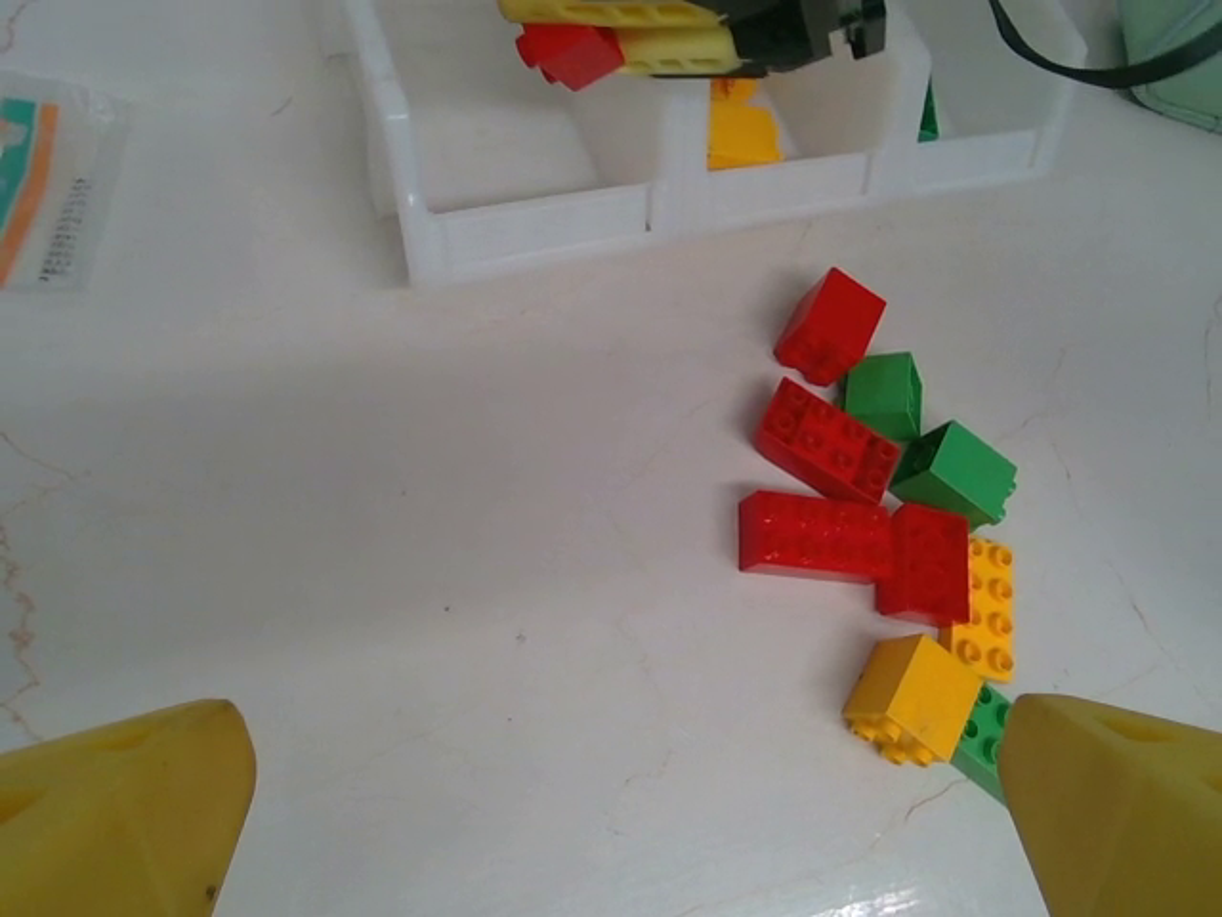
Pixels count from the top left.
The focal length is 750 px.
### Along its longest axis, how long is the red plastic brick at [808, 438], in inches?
2.5 inches

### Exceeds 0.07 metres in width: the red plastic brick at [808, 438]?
no

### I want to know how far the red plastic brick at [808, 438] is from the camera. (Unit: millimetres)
327 millimetres

